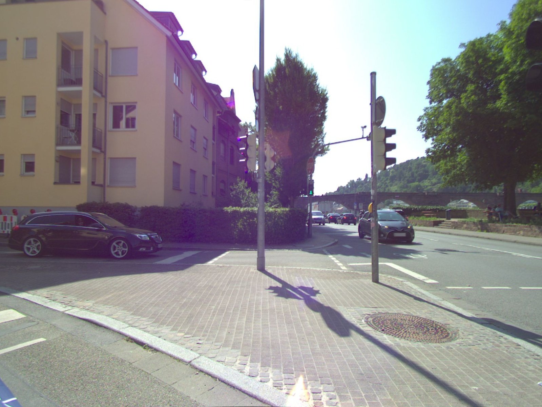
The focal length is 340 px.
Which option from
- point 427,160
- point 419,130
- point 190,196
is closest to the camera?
point 190,196

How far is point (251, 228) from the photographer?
49.3 ft

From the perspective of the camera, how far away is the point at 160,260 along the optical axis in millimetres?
10191

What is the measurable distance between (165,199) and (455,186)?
28807mm

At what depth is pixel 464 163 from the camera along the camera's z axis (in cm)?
3283

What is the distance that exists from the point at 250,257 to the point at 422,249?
6898 millimetres

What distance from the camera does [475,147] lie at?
102 ft

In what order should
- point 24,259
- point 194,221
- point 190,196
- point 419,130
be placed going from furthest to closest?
point 419,130
point 190,196
point 194,221
point 24,259

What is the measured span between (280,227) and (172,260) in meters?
5.98

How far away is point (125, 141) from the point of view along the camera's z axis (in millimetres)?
16767

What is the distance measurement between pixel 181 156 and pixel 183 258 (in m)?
10.1

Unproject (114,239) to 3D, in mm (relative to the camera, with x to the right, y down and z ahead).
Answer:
(-4939, 1105, 10364)

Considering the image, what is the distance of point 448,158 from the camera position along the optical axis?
97.9ft

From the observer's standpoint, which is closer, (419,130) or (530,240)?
(530,240)

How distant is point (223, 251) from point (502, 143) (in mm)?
26448

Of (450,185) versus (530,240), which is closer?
(530,240)

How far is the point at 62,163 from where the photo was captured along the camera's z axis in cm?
1630

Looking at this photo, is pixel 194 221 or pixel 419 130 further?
pixel 419 130

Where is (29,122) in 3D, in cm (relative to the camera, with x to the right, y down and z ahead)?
(-1170, -379, 1566)

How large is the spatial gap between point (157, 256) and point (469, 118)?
2454 cm

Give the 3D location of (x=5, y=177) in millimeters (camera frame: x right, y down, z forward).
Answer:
(-12891, -1220, 15634)

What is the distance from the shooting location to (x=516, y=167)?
28665 mm

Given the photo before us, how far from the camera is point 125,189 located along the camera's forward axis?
1669 cm
